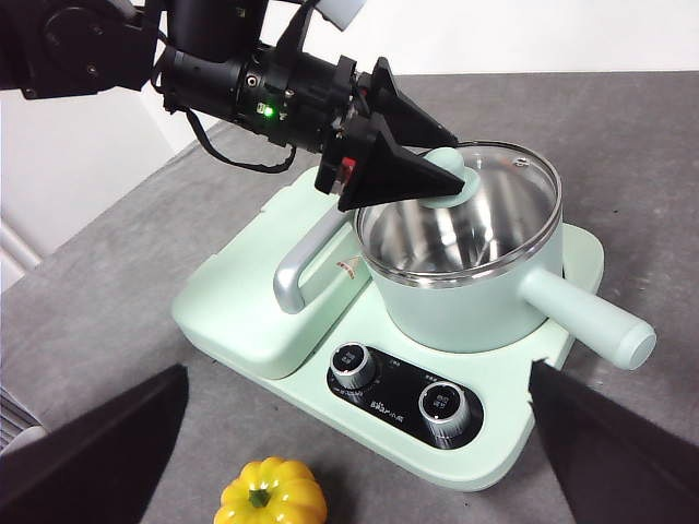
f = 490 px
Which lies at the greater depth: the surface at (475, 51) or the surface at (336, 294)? the surface at (475, 51)
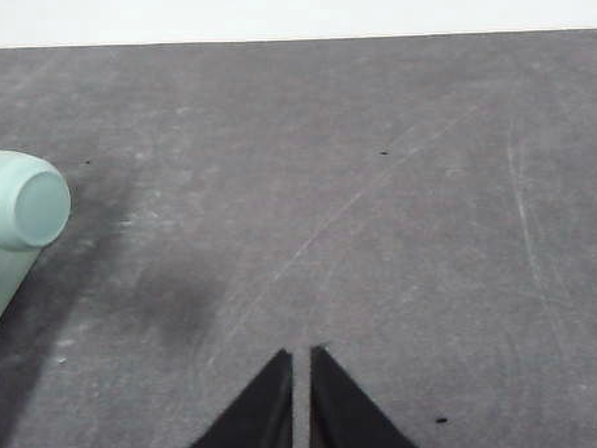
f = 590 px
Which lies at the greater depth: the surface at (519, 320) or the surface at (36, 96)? the surface at (36, 96)
